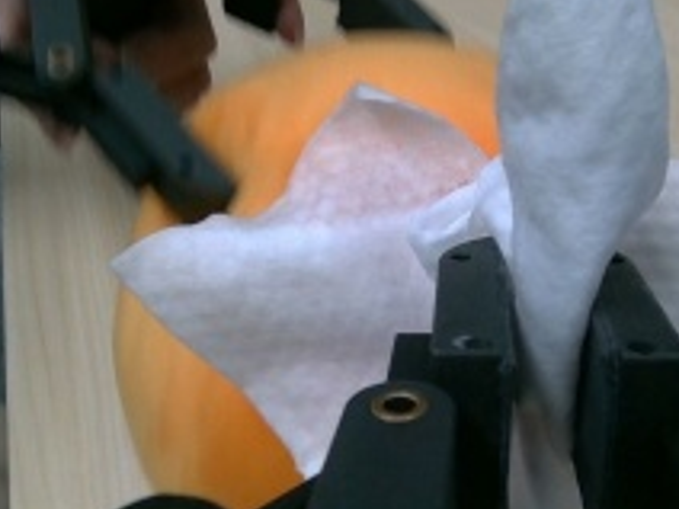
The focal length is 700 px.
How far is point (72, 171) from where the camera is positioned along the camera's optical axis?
0.330 meters

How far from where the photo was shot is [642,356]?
66 mm

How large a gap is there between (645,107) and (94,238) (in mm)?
259

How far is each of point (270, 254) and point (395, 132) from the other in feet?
0.100

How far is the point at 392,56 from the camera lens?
14.6cm

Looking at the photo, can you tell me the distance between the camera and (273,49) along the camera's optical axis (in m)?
0.367

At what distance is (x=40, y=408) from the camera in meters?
0.240

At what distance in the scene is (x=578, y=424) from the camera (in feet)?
0.264

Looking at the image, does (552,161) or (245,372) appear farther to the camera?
(245,372)

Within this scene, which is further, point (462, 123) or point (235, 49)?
point (235, 49)

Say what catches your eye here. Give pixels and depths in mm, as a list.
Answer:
- wipe [584,100]: 67 mm
- ball [180,388]: 115 mm

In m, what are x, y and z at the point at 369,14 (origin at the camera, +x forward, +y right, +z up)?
(0.189, 0.009, 0.065)

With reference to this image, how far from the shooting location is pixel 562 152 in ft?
0.229

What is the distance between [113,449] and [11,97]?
10.8 cm

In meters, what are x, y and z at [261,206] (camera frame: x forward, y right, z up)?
(0.140, -0.014, 0.009)

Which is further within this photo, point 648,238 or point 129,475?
point 129,475

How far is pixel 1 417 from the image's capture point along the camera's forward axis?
345 millimetres

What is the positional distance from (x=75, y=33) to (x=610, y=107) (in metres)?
0.128
